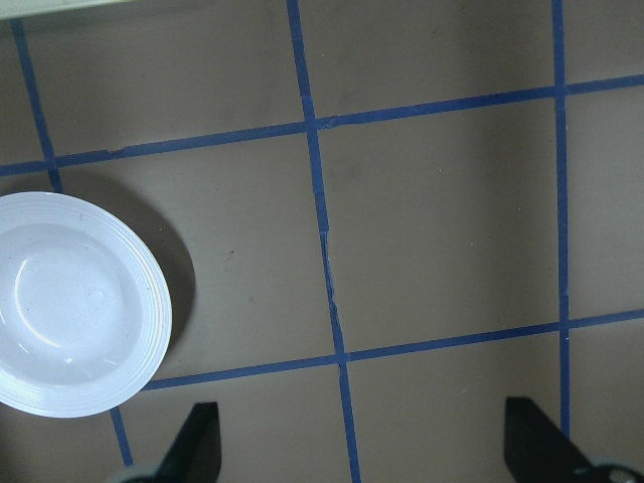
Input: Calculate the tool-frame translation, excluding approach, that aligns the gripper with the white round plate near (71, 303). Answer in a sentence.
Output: In the gripper's own frame, pointing the fingers straight at the white round plate near (71, 303) calls for a shift of 26.2 cm left and 3.7 cm down.
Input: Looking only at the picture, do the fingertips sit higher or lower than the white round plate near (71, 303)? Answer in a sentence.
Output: The fingertips are lower in the picture.
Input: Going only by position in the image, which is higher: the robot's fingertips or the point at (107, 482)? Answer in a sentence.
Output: The robot's fingertips are higher in the image.
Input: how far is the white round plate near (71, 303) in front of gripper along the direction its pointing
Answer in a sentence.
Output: The white round plate near (71, 303) is 29.8 cm ahead.
